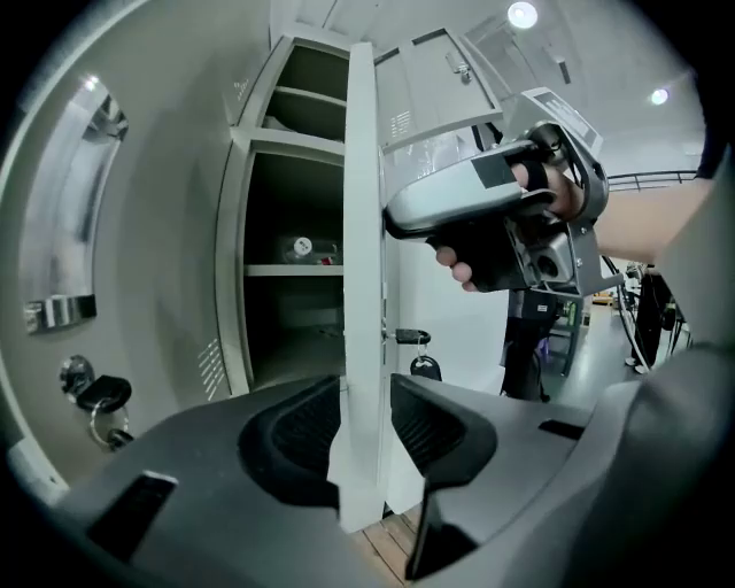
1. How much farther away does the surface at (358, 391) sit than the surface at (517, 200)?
The surface at (358, 391) is farther by 3.4 centimeters.
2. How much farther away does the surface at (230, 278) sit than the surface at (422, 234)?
The surface at (230, 278) is farther by 12.3 centimeters.
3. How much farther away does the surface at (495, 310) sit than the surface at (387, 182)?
The surface at (495, 310) is farther by 17.8 centimeters.
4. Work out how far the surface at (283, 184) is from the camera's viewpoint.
The surface at (283, 184) sits about 36.2 centimeters away.
